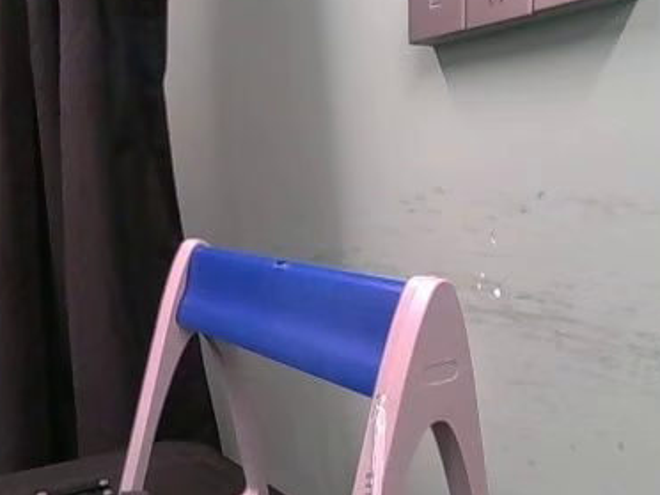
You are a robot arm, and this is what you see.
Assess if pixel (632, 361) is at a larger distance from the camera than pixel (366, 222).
No

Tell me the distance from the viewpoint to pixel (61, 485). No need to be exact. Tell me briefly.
The camera depth at pixel (61, 485) is 71 cm.

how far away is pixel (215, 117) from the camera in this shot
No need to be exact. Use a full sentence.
The estimated depth of pixel (215, 117) from the camera is 131 cm.

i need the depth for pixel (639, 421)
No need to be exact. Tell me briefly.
The camera sees pixel (639, 421) at a depth of 70 cm.

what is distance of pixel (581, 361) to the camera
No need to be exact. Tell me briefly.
The z-distance from the camera to pixel (581, 361) is 75 cm.

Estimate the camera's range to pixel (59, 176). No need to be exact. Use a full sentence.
Seen from the camera, pixel (59, 176) lies at a depth of 100 cm.

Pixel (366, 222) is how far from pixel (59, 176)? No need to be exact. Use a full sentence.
A straight line from pixel (59, 176) to pixel (366, 222) would be 45 cm long.

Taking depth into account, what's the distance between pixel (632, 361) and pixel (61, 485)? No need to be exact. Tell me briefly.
The estimated distance from pixel (61, 485) to pixel (632, 361) is 60 cm.

